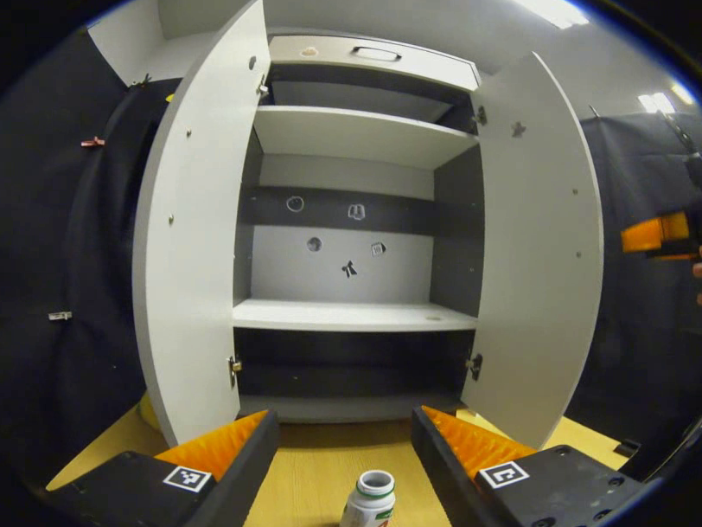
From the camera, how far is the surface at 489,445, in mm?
85 millimeters.

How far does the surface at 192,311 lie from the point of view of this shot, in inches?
10.4 inches.

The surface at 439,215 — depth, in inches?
28.8 inches.

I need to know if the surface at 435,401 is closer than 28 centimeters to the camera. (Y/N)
N.

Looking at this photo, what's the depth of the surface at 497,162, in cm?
46.4 centimeters.

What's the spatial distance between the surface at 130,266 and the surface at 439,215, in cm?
102.3 centimeters.

